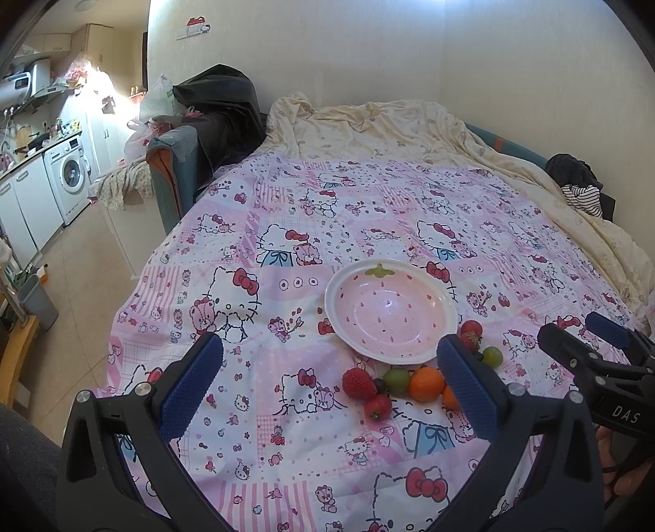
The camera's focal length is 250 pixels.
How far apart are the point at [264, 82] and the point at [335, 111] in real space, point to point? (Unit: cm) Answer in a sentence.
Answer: The point at [335, 111] lies at a distance from the point at [264, 82] of about 48.3 cm.
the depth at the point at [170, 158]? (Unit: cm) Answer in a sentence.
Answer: The point at [170, 158] appears at a camera distance of 41.3 cm.
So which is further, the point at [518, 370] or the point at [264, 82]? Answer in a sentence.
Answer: Of the point at [518, 370] and the point at [264, 82], the one farther from the camera is the point at [264, 82].
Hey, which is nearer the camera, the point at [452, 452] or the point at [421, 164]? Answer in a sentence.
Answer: Comparing how far the point at [452, 452] and the point at [421, 164] are from the camera, the nearer is the point at [452, 452].
